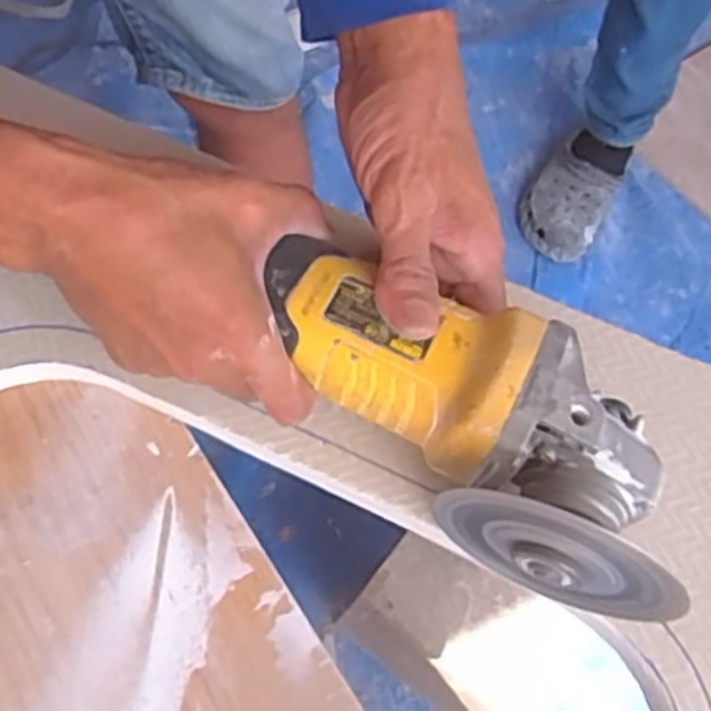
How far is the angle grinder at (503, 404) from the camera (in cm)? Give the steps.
Edge pixels: (315, 238), (661, 621)
Real size: about 23.0 cm
Apparent size = sqrt((661 - 315)^2 + (621 - 238)^2) = 516 px
Focal length: about 820 px
Distance from the camera = focal length * real size / apparent size = 820 * 23.0 / 516 = 36.6 cm
